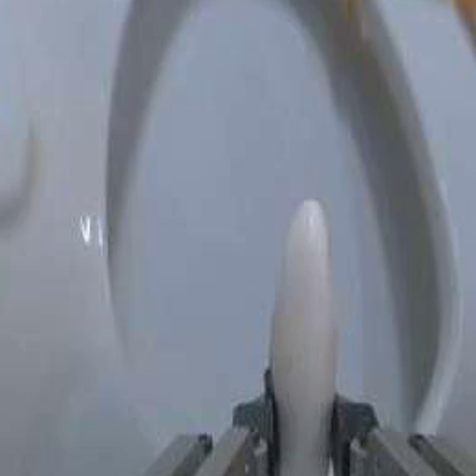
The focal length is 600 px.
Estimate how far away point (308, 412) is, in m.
0.18
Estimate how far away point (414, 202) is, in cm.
39.2
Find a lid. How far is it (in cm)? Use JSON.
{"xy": [0, 337], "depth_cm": 21.8}
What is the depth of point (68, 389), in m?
0.23
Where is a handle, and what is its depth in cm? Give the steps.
Position in the image: (302, 319)
Opposite edges: (270, 344), (335, 344)
Size in pixels = 335 − 270 = 65 px
Actual size ≈ 2.1 cm
Distance = focal length × actual size ÷ size in pixels = 600 × 2.1 ÷ 65 = 19.4 cm
